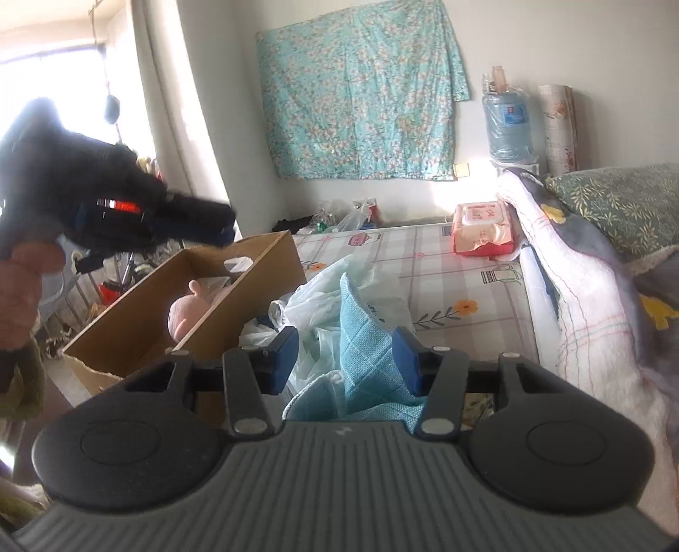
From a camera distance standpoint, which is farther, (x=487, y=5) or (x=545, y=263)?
(x=487, y=5)

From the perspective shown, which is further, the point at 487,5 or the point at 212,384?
the point at 487,5

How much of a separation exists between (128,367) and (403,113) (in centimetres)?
195.9

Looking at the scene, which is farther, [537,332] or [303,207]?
[303,207]

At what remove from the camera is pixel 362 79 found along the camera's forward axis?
1.83 m

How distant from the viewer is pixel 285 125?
2112 millimetres

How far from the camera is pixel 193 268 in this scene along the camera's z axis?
2.163 ft

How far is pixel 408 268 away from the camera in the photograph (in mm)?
594

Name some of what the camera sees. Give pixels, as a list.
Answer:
- blue cloth (374, 361)

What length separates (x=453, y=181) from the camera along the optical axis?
6.466 ft

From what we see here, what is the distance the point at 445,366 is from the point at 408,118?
6.707 feet

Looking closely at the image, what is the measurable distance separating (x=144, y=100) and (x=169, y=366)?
215.4 cm

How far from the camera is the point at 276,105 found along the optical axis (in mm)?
2071

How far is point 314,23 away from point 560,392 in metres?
2.35

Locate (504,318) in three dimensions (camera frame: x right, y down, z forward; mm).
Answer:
(220, 81, 395)

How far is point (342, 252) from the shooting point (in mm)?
738

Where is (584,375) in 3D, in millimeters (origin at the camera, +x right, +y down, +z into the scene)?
(234, 113, 230)

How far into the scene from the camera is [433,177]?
2.00m
